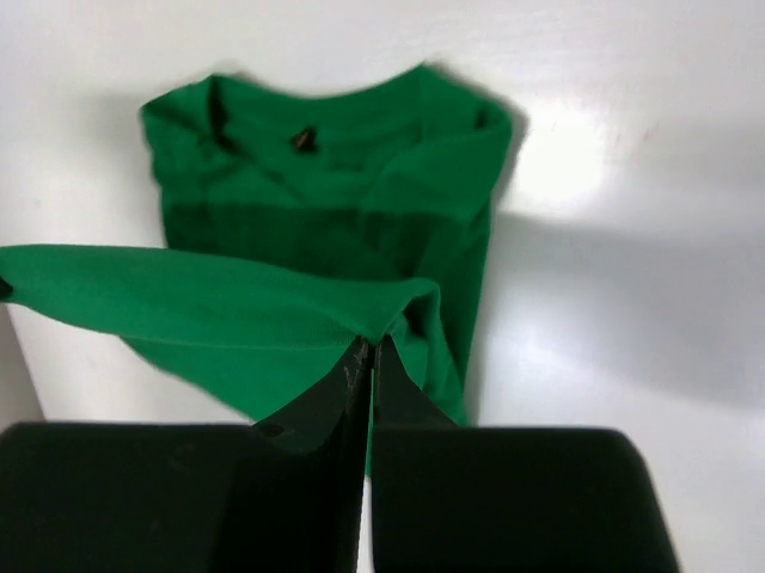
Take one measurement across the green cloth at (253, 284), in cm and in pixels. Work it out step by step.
Physical size ≈ 21.3 cm
Edges: (251, 417), (257, 86)
Size in pixels = sqrt((257 - 251)^2 + (417 - 86)^2) = 331 px
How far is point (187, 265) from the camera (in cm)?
18.7
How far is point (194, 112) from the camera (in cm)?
28.6
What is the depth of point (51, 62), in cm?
36.3
